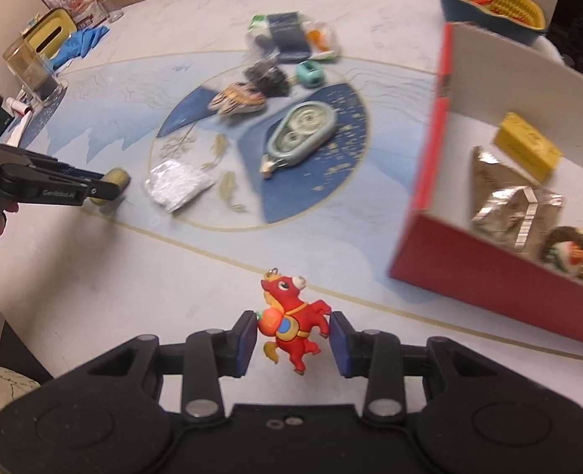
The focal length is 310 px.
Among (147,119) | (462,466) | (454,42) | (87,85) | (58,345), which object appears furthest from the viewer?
(87,85)

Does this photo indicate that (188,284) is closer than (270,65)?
Yes

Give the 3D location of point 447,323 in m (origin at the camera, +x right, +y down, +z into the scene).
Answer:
(0.121, 0.067, 0.214)

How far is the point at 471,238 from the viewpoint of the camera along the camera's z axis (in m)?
0.132

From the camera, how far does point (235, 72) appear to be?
14.59 inches

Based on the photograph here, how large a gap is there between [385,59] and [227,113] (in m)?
0.213

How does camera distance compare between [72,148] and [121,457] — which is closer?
[121,457]

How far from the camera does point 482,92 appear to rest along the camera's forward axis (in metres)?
0.249

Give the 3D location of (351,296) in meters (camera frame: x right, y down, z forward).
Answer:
(0.047, 0.046, 0.236)

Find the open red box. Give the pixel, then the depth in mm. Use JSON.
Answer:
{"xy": [489, 269], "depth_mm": 150}

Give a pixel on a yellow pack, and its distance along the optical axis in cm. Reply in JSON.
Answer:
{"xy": [527, 150], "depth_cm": 23.1}

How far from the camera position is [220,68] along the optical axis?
0.381 m

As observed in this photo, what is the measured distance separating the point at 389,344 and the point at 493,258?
0.305 feet

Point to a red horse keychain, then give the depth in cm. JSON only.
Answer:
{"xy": [294, 324], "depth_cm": 14.1}

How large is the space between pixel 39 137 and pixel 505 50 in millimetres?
720

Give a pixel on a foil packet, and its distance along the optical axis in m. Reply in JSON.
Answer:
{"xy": [510, 206], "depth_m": 0.198}

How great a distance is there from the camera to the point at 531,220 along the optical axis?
190 mm

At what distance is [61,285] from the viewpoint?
0.940 ft

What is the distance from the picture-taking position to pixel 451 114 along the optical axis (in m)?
0.289

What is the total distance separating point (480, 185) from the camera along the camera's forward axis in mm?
219

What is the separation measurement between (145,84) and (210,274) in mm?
345
